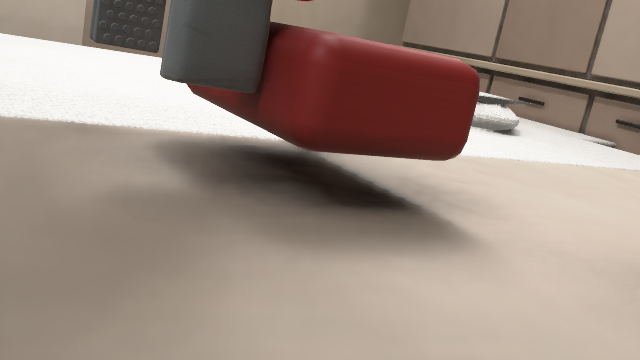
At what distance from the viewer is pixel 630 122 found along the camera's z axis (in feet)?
9.691

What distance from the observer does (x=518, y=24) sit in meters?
3.561

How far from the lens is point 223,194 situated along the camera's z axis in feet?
0.512

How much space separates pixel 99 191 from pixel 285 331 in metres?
0.069

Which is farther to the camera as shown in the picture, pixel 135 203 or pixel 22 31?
pixel 22 31

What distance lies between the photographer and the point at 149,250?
0.111m

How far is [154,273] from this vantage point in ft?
0.335

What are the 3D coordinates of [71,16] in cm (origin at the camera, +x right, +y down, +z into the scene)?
(-111.2, -73.2, 271.8)

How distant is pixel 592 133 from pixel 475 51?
0.992 metres

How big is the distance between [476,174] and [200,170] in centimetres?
13.3

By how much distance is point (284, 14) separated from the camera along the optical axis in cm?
455.6

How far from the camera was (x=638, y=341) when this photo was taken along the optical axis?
11.5 cm

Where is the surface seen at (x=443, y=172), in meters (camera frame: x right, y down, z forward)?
(0.051, -0.003, 0.250)

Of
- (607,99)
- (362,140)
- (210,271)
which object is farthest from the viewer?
(607,99)

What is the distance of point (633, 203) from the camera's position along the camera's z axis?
0.878 ft

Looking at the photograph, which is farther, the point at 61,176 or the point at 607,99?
the point at 607,99

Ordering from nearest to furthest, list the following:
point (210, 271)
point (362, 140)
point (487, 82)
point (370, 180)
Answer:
point (210, 271)
point (362, 140)
point (370, 180)
point (487, 82)

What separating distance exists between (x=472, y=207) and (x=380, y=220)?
50 mm

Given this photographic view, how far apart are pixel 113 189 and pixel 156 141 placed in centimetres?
6.1

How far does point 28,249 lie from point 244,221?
0.048 metres

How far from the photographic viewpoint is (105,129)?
20.4 cm

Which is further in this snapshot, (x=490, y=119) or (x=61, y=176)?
(x=490, y=119)

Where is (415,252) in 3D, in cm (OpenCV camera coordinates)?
(2.2, 1.7, 14.0)
